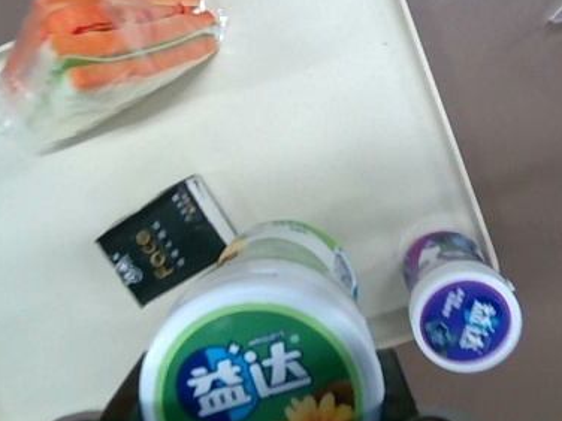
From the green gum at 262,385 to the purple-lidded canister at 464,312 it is 7.2 inches.
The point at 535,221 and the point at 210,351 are 11.2 inches apart.
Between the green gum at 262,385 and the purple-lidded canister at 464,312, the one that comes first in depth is the green gum.
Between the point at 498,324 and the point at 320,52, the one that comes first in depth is the point at 498,324.
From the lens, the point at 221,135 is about 14.4 inches away.
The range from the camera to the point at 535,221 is 13.9 inches.
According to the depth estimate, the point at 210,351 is 5.1 inches from the camera.
